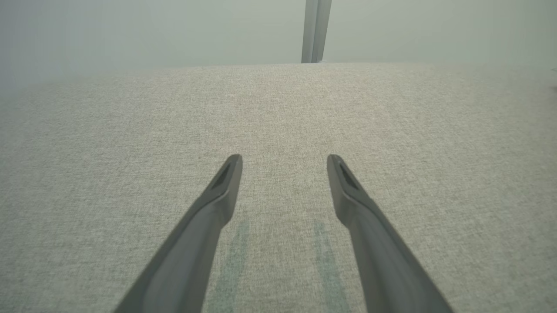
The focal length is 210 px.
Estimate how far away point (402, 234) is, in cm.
12.8
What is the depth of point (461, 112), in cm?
22.4
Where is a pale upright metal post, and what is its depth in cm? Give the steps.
Location: (315, 30)
Edges: (303, 30), (326, 32)
Apparent span = sqrt((326 - 303)^2 + (32 - 30)^2) = 23 px
Physical span ≈ 6.7 cm
Distance from the camera = focal length * physical span / apparent span = 210 * 6.7 / 23 = 61.2 cm
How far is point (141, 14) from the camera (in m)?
0.481
